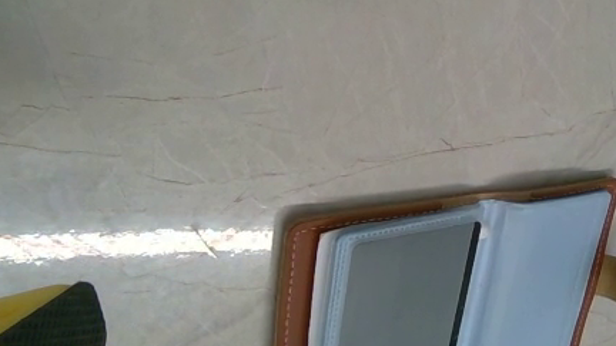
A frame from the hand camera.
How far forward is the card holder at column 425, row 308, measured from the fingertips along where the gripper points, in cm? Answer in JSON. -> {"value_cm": 7.7}
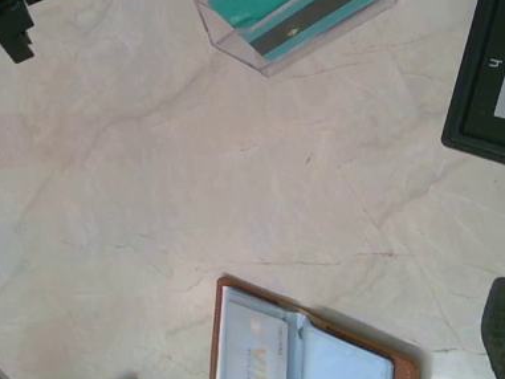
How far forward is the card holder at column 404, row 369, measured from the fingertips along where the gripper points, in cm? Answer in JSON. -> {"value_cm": 12.0}
